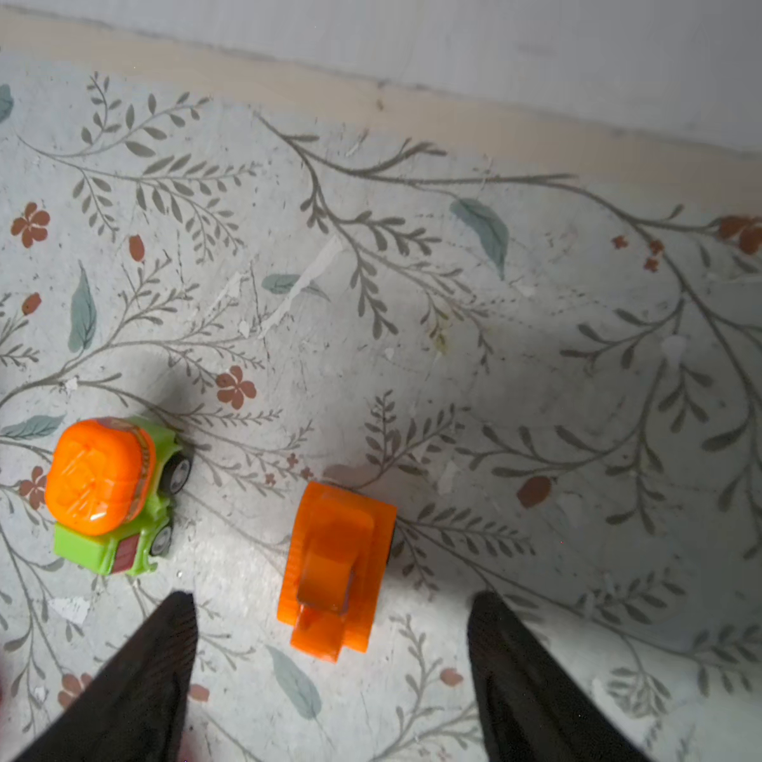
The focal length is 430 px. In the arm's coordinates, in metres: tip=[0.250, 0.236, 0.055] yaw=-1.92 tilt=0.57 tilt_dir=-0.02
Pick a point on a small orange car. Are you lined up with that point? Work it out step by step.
Small orange car: pixel (345, 525)
Going straight down, the gripper lands at: (341, 586)
Gap right in the picture ≈ -0.001 m
Gap up in the picture ≈ 0.012 m
Picture right, in the arm's axes = (cos(yaw), sin(yaw)) = (cos(-1.92), sin(-1.92)) = (-0.342, -0.940)
Picture up, in the arm's axes = (-sin(yaw), cos(yaw)) = (0.940, -0.342)
Move = gap right × picture right + gap up × picture up = -0.001 × (-0.342, -0.940) + 0.012 × (0.940, -0.342) = (0.012, -0.003) m
New position = tip + move = (0.250, 0.236) + (0.012, -0.003) = (0.262, 0.233) m
Distance to move = √(0.012² + (-0.003)²) = 0.012 m
Lined up (within 0.02 m)? 0.012 < 0.02, so yes
